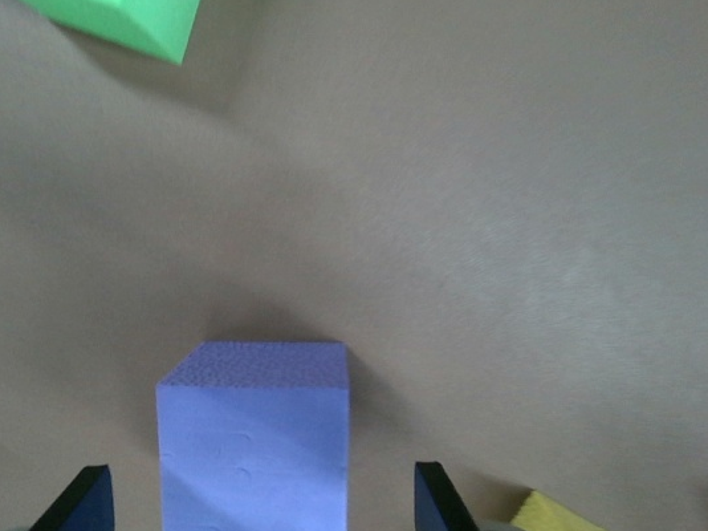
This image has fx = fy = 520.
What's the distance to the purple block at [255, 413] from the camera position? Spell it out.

One hundred fifty-four millimetres

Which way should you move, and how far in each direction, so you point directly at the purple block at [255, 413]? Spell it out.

Left two millimetres and up twenty-two millimetres

